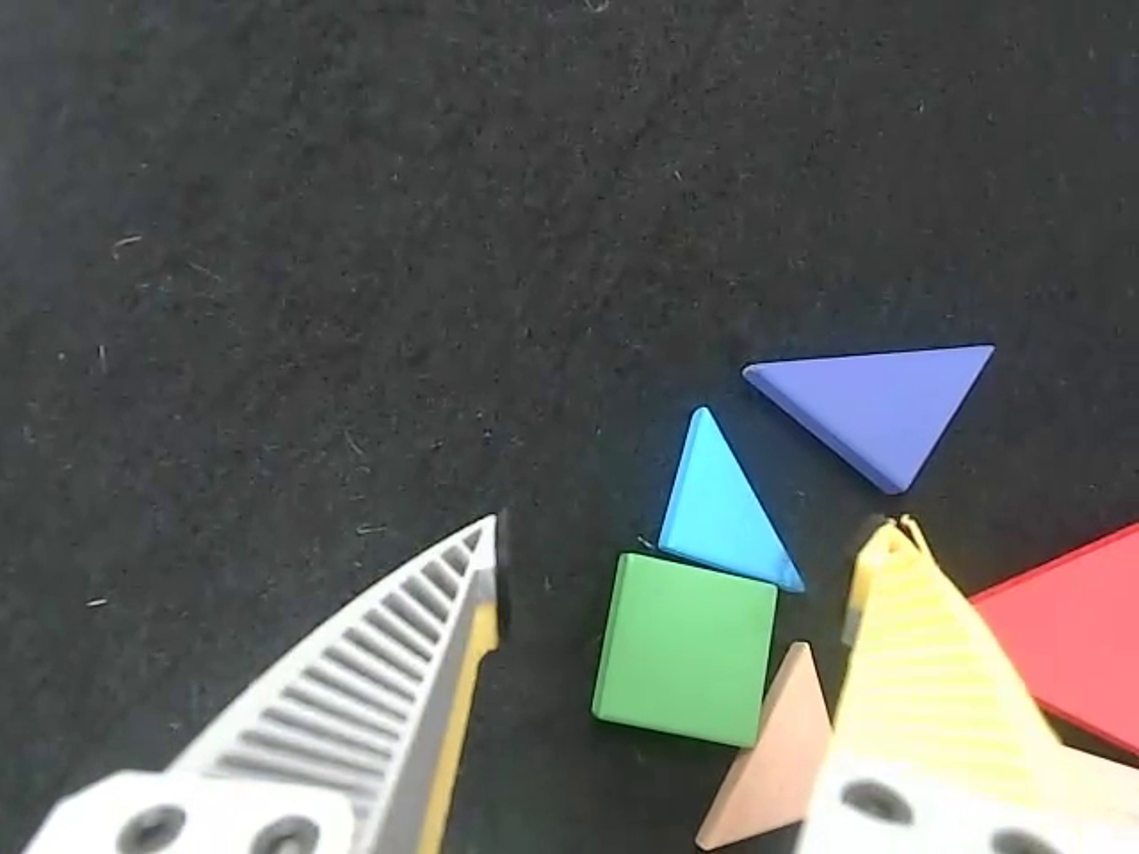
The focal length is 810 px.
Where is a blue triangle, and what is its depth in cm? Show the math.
Pixel: (721, 507)
Opposite edges: (657, 549), (758, 495)
Apparent size = √((758 - 657)² + (549 - 495)²) = 115 px
True size ≈ 2.6 cm
Distance = focal length × true size / apparent size = 810 × 2.6 / 115 = 18.3 cm
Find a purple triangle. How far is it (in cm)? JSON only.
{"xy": [876, 406], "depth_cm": 19.5}
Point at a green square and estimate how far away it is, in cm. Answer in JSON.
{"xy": [686, 646], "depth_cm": 17.3}
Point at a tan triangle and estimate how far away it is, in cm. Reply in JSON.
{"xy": [769, 757], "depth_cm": 17.3}
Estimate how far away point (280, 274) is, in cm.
18.3
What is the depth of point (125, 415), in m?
0.171
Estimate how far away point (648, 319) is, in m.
0.197
